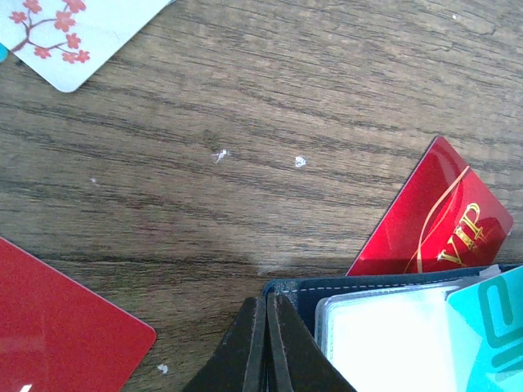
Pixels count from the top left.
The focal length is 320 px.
Q: For 'the gripper does not have the teal card at (485, 310) on its ___ side' to be accurate in the camera view, which word goes in the blank, left or right?
A: left
Q: The red VIP card at (445, 222) would end up on which side, right or left, if the picture were turned through 180°?
A: left
Q: Imagine wiping the image blank with a sideways stroke beginning at the left border. Does the teal card at (485, 310) vanish ahead of the centre point?
A: no
Q: Suppose the red VIP card at (445, 222) gets bumped rightward in the photo. Does that move it toward the centre?
A: no
Q: If a gradient fades the image to black at its bottom edge, which of the teal card at (485, 310) or the red VIP card at (445, 222) would be dimmed more?
A: the teal card
Q: Suppose the wrist-camera picture is spun 180 degrees. Of the red VIP card at (445, 222) or the teal card at (485, 310), which ends up closer to the image's top?
A: the teal card
